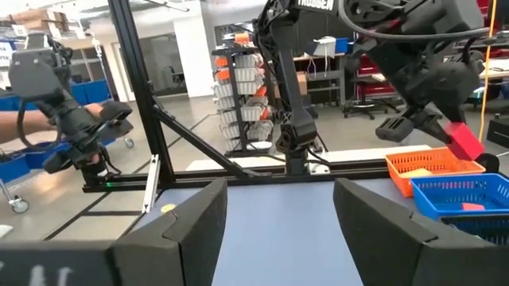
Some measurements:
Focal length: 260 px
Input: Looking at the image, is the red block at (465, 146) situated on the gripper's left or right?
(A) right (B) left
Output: (A)
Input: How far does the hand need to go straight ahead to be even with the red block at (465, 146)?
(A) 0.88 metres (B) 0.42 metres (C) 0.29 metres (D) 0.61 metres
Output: (C)
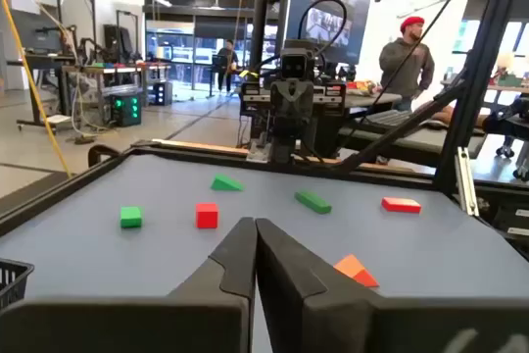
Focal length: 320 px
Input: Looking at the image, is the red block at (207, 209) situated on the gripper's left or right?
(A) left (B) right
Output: (A)
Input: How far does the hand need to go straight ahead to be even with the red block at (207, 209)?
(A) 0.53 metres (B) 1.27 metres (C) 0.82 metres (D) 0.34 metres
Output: (D)
